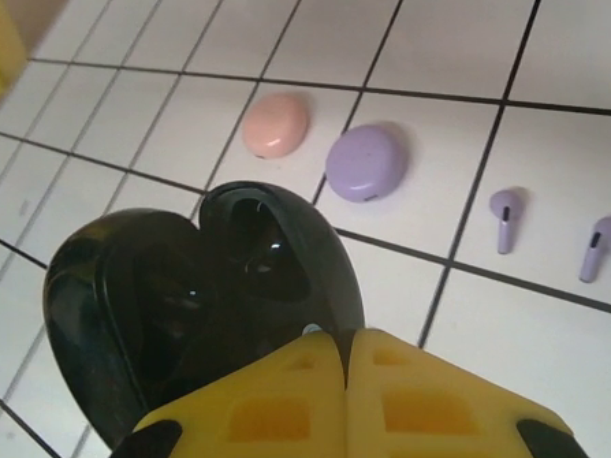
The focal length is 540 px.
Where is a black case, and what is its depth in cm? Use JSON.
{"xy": [198, 309], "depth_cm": 9.3}
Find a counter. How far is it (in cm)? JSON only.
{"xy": [582, 10], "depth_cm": 31.7}
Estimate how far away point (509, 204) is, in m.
0.28
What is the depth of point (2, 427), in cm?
39.5
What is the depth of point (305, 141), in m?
0.38
